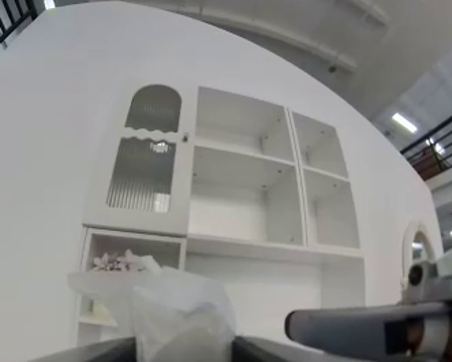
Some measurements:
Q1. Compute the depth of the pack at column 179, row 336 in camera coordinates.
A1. 2.6 in

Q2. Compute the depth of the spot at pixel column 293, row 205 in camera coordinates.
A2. 30.5 in

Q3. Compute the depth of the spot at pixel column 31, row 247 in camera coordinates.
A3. 21.6 in

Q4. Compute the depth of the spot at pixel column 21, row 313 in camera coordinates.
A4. 16.3 in

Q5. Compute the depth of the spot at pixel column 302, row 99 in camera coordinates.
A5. 61.3 in

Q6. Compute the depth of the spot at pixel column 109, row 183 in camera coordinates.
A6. 21.3 in

